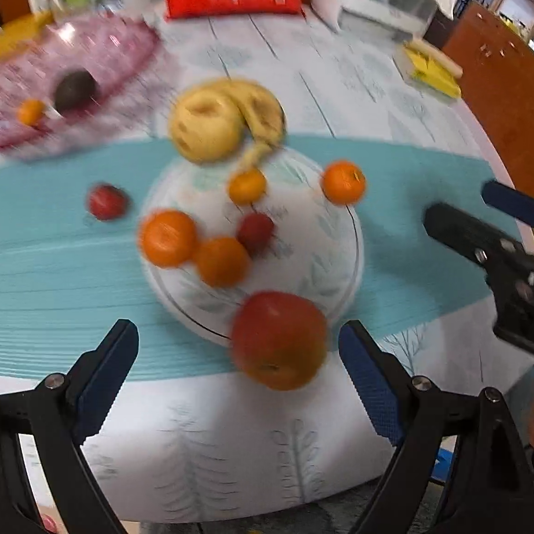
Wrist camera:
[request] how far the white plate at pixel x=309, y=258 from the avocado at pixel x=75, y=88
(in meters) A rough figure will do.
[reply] About 0.29 m.
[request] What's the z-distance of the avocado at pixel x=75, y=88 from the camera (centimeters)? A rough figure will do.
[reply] About 23 cm.
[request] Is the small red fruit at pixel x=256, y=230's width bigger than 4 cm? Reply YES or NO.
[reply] NO.
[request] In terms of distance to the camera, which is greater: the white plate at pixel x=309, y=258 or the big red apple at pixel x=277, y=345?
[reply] The white plate.
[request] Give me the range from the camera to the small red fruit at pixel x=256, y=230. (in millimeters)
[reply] About 214 mm.
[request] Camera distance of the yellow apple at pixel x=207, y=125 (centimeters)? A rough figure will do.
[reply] About 22 cm.
